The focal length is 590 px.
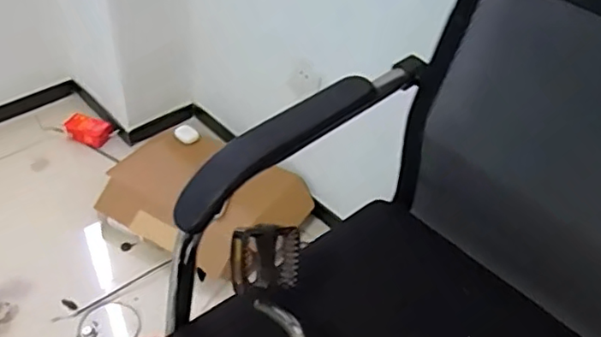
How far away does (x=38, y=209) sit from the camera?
145.9 centimetres

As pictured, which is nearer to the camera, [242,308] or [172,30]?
[242,308]

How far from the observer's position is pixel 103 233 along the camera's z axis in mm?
1371

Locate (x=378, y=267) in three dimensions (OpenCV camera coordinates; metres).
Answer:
(0.100, 0.127, 0.761)

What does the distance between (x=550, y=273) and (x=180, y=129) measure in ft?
3.062

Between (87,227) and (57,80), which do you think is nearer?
(87,227)

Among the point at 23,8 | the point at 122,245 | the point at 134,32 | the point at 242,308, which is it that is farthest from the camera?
the point at 134,32

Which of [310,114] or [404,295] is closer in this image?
[310,114]

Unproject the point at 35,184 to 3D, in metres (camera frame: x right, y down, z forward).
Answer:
(-0.665, 0.040, 1.490)

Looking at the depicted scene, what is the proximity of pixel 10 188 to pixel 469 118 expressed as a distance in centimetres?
114.0

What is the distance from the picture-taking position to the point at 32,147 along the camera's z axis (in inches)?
60.56

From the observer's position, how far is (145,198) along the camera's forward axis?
1.377 metres

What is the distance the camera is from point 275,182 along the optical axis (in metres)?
1.347

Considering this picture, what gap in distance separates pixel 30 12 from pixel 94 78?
0.847 feet

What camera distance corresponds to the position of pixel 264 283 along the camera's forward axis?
0.621 metres

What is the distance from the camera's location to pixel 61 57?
1.646 metres

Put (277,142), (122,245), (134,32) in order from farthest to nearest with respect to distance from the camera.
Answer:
1. (134,32)
2. (122,245)
3. (277,142)

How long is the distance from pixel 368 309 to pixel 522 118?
36.7 centimetres

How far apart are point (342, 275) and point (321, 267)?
1.12 inches

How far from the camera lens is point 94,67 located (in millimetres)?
1716

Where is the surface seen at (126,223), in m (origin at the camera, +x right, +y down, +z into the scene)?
(-0.395, 0.125, 1.348)

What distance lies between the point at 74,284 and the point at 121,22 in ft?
2.539

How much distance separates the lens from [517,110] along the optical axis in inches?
34.12
